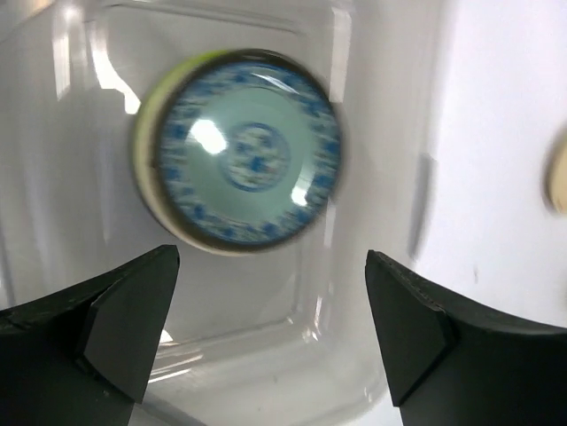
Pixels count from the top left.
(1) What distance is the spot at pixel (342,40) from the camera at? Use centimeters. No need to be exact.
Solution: 32 cm.
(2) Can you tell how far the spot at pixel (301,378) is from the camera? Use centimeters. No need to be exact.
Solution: 42 cm.
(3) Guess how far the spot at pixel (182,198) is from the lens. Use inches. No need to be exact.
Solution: 10 in.
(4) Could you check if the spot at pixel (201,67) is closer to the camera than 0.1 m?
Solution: Nope.
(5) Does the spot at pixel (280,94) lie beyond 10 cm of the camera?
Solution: Yep.
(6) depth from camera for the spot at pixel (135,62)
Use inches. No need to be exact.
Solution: 10 in.
